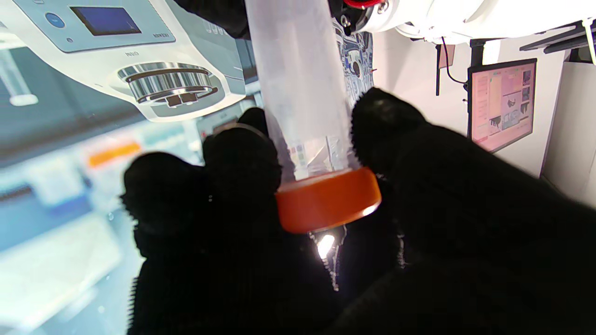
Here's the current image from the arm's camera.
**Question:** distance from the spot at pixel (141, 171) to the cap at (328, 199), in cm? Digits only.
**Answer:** 5.7

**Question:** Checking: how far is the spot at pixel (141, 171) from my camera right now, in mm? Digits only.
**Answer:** 71

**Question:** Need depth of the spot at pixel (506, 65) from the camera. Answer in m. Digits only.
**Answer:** 0.813

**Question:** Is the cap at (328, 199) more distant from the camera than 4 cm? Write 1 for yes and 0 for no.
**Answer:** 1

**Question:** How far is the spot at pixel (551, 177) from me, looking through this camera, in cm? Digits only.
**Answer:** 320.6

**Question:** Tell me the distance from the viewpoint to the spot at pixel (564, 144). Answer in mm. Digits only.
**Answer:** 3004

